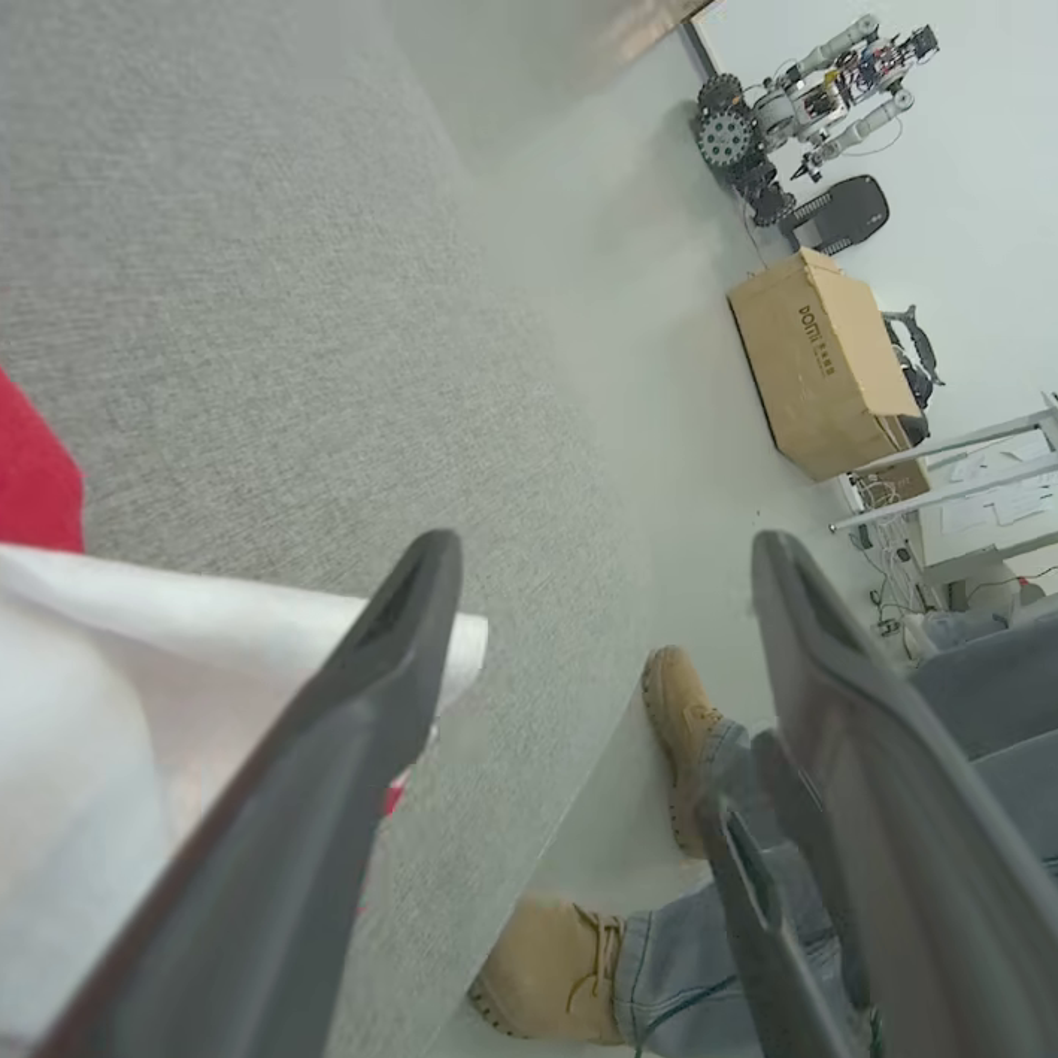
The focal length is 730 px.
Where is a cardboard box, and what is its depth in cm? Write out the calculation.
Location: (824, 366)
Edge pixels: (782, 260), (863, 464)
Size in pixels = √((863 - 782)² + (464 - 260)²) = 219 px
Actual size ≈ 67.1 cm
Distance from the camera = focal length × actual size / size in pixels = 730 × 67.1 / 219 = 223.7 cm
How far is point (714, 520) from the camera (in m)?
1.635
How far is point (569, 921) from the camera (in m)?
0.653
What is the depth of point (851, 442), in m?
2.165
